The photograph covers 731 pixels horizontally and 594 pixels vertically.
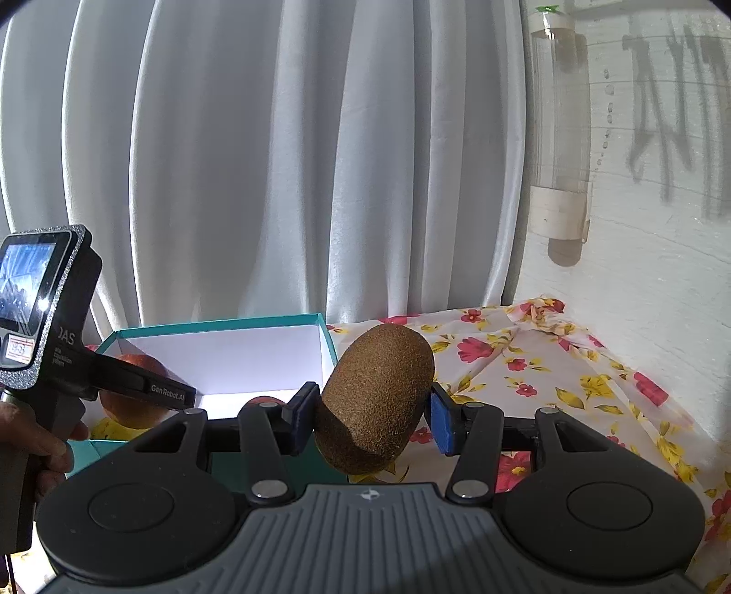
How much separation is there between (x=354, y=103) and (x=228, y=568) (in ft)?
1.876

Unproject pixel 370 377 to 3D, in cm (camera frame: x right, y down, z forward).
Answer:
(0.0, 2.5, 11.9)

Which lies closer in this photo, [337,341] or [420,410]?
[420,410]

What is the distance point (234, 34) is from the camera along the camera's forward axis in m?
0.376

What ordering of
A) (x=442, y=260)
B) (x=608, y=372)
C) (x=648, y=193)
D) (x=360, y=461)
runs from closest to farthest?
(x=360, y=461) < (x=648, y=193) < (x=608, y=372) < (x=442, y=260)

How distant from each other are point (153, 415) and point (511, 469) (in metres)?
0.338

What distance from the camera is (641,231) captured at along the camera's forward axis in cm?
38.2

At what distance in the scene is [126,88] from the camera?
0.348m

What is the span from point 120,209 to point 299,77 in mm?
358

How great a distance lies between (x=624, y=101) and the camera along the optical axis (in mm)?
340

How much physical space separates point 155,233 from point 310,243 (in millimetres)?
263

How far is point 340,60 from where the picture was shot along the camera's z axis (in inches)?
17.60

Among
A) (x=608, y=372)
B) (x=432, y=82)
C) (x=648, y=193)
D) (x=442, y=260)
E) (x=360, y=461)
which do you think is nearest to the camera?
(x=360, y=461)

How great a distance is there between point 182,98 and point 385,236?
415 millimetres

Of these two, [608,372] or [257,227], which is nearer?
[608,372]

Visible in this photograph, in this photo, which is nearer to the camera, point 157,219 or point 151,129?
point 151,129

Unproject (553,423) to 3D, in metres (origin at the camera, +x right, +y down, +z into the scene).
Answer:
(0.049, 0.031, 0.078)

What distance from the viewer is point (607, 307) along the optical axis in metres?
0.468

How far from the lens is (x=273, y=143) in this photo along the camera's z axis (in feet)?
1.578

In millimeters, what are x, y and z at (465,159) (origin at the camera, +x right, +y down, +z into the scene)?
(180, -277, 579)

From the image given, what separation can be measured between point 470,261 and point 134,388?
25.07 inches

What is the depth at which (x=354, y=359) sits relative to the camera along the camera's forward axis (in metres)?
0.128

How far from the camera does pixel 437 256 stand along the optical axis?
632 millimetres
